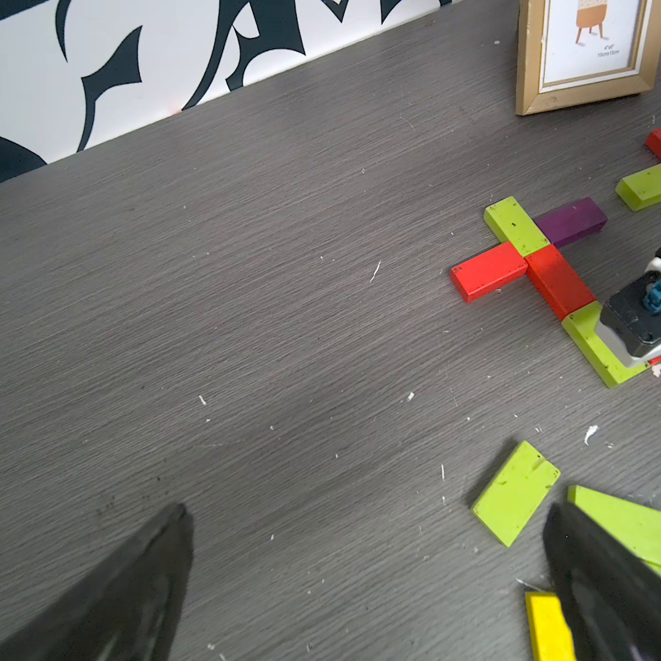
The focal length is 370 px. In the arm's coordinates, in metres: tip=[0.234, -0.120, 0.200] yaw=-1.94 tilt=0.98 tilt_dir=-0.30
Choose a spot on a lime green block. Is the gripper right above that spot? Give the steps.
Lime green block: at (517, 225)
Where the gripper would land: (391, 532)
Error right in the image: about 0.124 m
Error up in the image: about 0.228 m
Image right, in the arm's axes = (cos(yaw), sin(yaw)) = (cos(-1.94), sin(-1.94)) = (-0.361, -0.933)
Image up, in the arm's axes = (-sin(yaw), cos(yaw)) = (0.933, -0.361)
Move = error right * image right + error up * image up = 0.124 * (-0.361, -0.933) + 0.228 * (0.933, -0.361) = (0.168, -0.198) m
New position = tip + move = (0.234, -0.120) + (0.168, -0.198) = (0.402, -0.318) m
Length of the move = sqrt(0.168^2 + (-0.198)^2) = 0.260 m
Lined up (within 0.02 m)? 0.260 >= 0.02, so no
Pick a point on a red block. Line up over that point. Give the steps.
Red block: at (558, 283)
Where the gripper would land: (391, 532)
Error right in the image: about 0.146 m
Error up in the image: about 0.170 m
Image right, in the arm's axes = (cos(yaw), sin(yaw)) = (cos(-1.94), sin(-1.94)) = (-0.361, -0.933)
Image up, in the arm's axes = (-sin(yaw), cos(yaw)) = (0.933, -0.361)
Move = error right * image right + error up * image up = 0.146 * (-0.361, -0.933) + 0.170 * (0.933, -0.361) = (0.106, -0.198) m
New position = tip + move = (0.234, -0.120) + (0.106, -0.198) = (0.340, -0.318) m
Length of the move = sqrt(0.106^2 + (-0.198)^2) = 0.225 m
Lined up before the move (within 0.02 m)? 0.225 >= 0.02, so no
